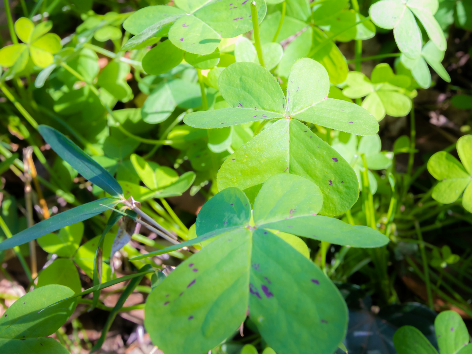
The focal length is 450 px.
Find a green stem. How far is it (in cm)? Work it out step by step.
Pixel: (425, 266)
Edges: (417, 220), (432, 309)
Apparent size = √((432 − 417)² + (309 − 220)²) = 90 px
Actual size ≈ 2.8 cm
Depth = focal length × actual size / apparent size = 450 × 2.8 / 90 = 14.0 cm
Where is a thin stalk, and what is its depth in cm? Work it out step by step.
Pixel: (29, 208)
Edges: (25, 148), (34, 278)
Apparent size = √((34 − 25)² + (278 − 148)²) = 130 px
Actual size ≈ 4.2 cm
Depth = focal length × actual size / apparent size = 450 × 4.2 / 130 = 14.5 cm
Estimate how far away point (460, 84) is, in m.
0.19
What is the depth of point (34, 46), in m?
0.13
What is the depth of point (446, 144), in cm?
17.9
